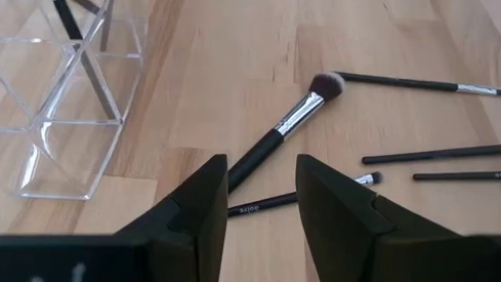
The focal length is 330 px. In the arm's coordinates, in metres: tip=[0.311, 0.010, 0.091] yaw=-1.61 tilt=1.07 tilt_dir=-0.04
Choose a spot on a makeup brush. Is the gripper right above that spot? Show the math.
Makeup brush: pixel (327, 85)
Where the gripper would land: (252, 263)
Offset right in the image ~ 0.058 m
Offset up in the image ~ 0.115 m
Image right, in the arm's axes = (cos(yaw), sin(yaw)) = (cos(-1.61), sin(-1.61)) = (-0.039, -0.999)
Image up, in the arm's axes = (-sin(yaw), cos(yaw)) = (0.999, -0.039)
Move = offset right * image right + offset up * image up = 0.058 * (-0.039, -0.999) + 0.115 * (0.999, -0.039) = (0.113, -0.062) m
Goal = tip + move = (0.311, 0.010) + (0.113, -0.062) = (0.424, -0.052) m
Distance to move = sqrt(0.113**2 + (-0.062)**2) = 0.129 m
Lined up (within 0.02 m)? 0.129 >= 0.02, so no
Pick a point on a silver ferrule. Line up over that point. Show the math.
Silver ferrule: pixel (310, 102)
Where the gripper would land: (252, 263)
Offset right in the image ~ 0.044 m
Offset up in the image ~ 0.105 m
Image right, in the arm's axes = (cos(yaw), sin(yaw)) = (cos(-1.61), sin(-1.61)) = (-0.039, -0.999)
Image up, in the arm's axes = (-sin(yaw), cos(yaw)) = (0.999, -0.039)
Move = offset right * image right + offset up * image up = 0.044 * (-0.039, -0.999) + 0.105 * (0.999, -0.039) = (0.103, -0.048) m
Goal = tip + move = (0.311, 0.010) + (0.103, -0.048) = (0.414, -0.038) m
Distance to move = sqrt(0.103**2 + (-0.048)**2) = 0.114 m
Lined up before moving (within 0.02 m)? 0.114 >= 0.02, so no
